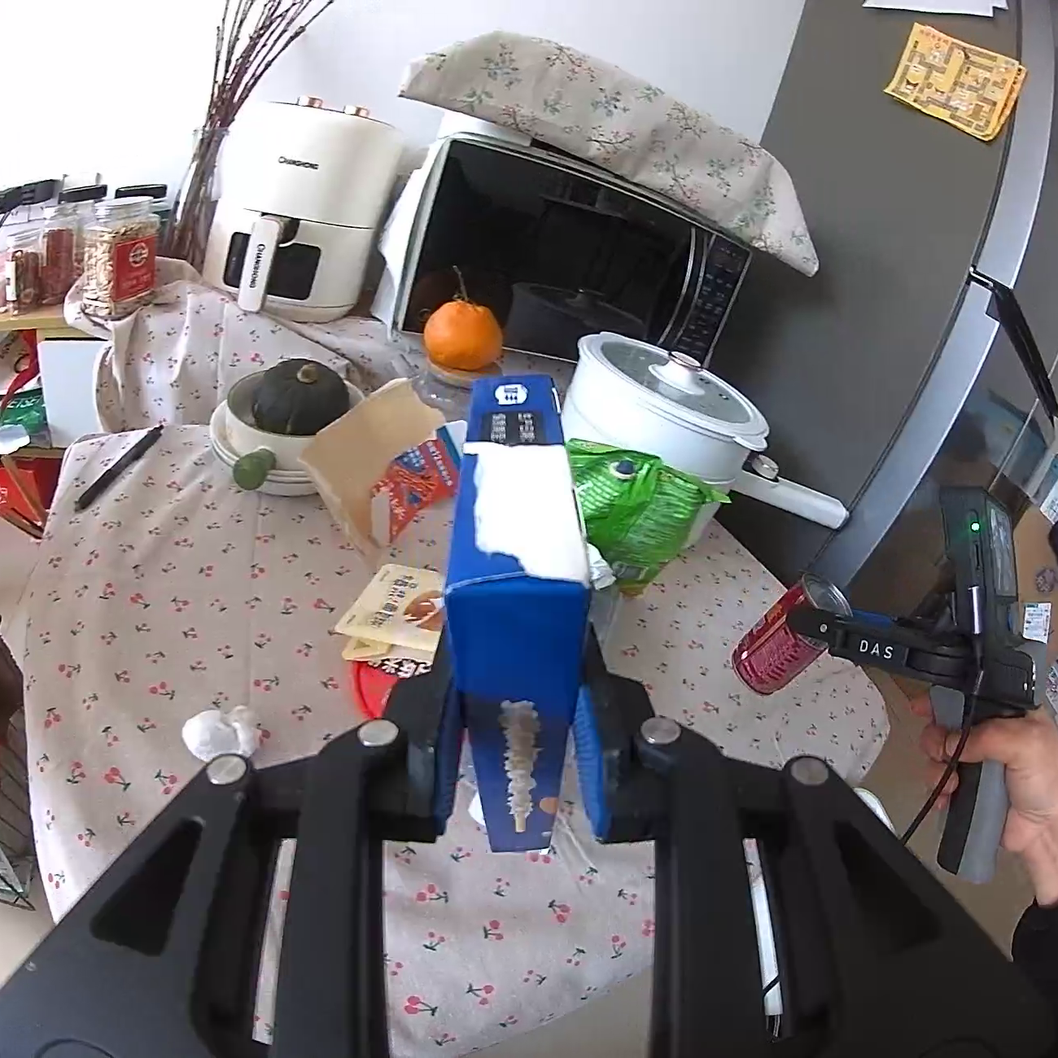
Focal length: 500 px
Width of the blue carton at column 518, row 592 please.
Approximately 2.3 centimeters
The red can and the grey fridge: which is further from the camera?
The grey fridge
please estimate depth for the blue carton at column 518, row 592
Approximately 7.9 centimeters
